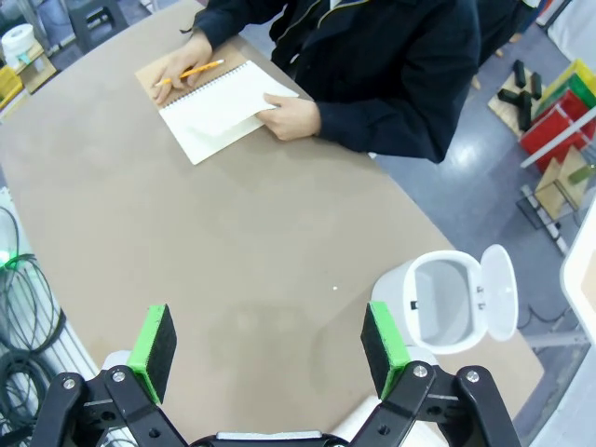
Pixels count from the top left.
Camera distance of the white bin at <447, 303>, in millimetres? It's about 504 mm away.
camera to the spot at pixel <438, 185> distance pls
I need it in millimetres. The camera is 1627 mm from the spot at pixel <438, 185>.
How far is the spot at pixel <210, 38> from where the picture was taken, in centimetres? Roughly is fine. It's about 59 cm away.
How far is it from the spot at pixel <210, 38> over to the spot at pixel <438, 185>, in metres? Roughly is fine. Just about 1.38 m.
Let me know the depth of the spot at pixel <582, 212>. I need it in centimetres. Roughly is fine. About 170 cm from the camera.
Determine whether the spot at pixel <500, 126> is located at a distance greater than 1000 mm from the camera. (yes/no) yes
